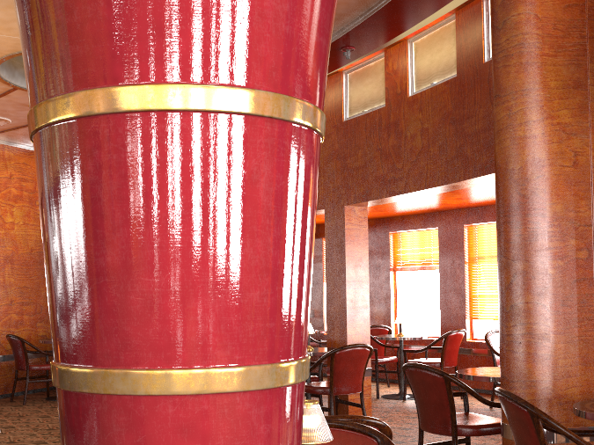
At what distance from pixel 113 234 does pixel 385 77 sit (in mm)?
6390

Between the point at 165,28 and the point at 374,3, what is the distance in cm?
501

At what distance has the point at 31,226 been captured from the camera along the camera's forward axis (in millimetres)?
9969

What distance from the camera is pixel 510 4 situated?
4.32 meters

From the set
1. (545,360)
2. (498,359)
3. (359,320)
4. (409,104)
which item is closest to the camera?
(545,360)

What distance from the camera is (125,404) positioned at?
0.62 m

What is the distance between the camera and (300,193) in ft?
2.27

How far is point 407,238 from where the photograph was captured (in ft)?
34.7

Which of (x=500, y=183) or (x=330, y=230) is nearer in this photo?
(x=500, y=183)

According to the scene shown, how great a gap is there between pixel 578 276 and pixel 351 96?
143 inches

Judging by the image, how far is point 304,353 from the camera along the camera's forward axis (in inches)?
28.2

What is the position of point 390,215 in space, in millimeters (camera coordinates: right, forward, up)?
(1226, 10388, 94)

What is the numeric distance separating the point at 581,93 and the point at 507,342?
4.54 feet

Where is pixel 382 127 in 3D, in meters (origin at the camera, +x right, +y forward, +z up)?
(0.73, 6.85, 0.81)

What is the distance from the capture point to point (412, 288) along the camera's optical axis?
1051cm

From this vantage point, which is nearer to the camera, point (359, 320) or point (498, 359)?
point (359, 320)

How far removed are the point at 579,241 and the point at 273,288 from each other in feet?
12.6

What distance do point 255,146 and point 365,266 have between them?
6.79 meters

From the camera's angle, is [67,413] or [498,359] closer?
[67,413]

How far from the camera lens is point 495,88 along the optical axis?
4402mm

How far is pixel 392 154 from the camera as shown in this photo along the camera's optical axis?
671 centimetres

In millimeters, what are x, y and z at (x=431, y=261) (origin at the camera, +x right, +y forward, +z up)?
(1747, 10237, -513)

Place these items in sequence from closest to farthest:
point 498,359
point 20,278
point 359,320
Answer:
point 359,320
point 498,359
point 20,278
